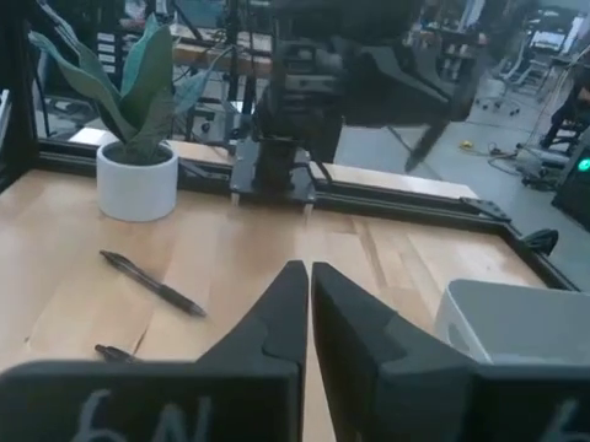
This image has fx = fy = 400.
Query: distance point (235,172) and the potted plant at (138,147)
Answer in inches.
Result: Estimated: 6.6 inches.
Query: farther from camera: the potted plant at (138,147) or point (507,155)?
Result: I'd go with point (507,155).
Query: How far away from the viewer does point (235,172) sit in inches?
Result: Maybe 23.4 inches.
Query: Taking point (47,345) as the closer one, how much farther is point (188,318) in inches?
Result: Looks like 2.3 inches.
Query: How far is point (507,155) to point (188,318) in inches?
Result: 176.8 inches or so.
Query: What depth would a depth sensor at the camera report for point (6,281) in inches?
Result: Maybe 13.8 inches.
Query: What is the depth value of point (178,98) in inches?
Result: 17.6 inches, roughly.
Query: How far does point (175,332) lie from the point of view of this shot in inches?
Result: Roughly 13.6 inches.
